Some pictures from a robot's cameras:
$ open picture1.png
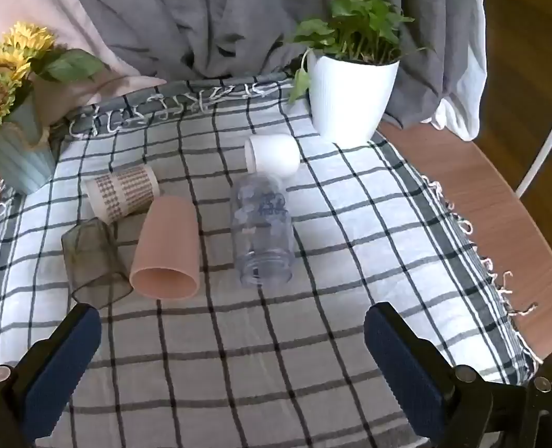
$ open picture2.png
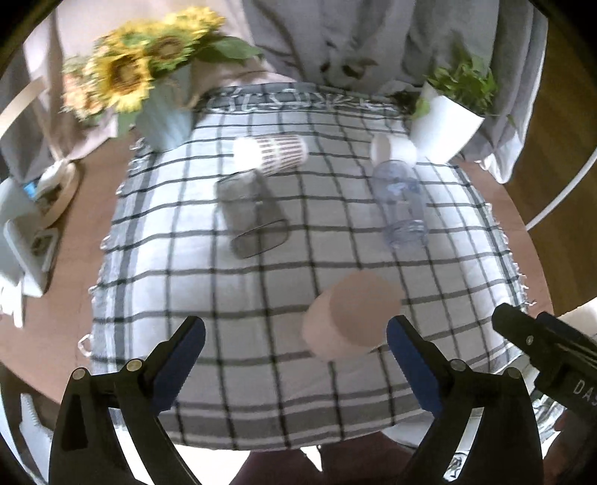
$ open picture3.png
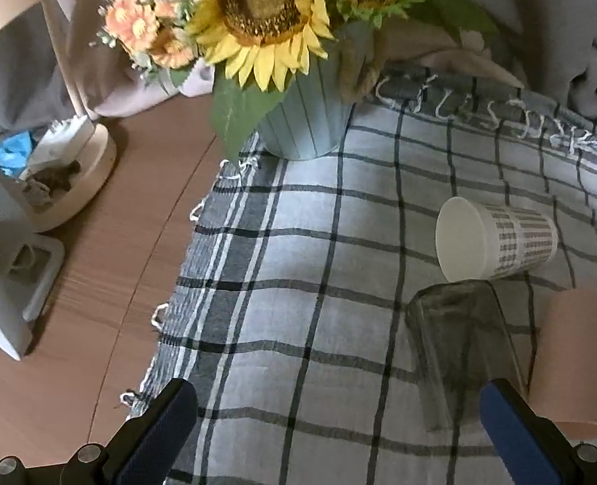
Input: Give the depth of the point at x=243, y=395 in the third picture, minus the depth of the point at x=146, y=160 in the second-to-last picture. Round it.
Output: -11 centimeters
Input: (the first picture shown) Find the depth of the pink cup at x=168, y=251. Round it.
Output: about 31 centimeters
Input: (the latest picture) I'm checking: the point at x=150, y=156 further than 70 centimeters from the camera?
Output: no
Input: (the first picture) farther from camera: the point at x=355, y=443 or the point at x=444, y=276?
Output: the point at x=444, y=276
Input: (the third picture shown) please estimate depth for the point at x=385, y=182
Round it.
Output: about 33 centimeters
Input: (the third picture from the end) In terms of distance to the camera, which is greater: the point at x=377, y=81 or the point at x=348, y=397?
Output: the point at x=377, y=81
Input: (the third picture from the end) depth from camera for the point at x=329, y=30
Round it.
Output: about 34 centimeters
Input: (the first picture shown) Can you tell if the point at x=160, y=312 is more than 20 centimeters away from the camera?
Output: yes
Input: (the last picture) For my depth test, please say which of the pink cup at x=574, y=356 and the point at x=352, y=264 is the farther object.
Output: the point at x=352, y=264
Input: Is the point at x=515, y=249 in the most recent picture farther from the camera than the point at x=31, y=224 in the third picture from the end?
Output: no
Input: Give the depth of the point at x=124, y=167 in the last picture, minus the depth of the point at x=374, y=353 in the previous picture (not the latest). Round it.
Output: 17 centimeters
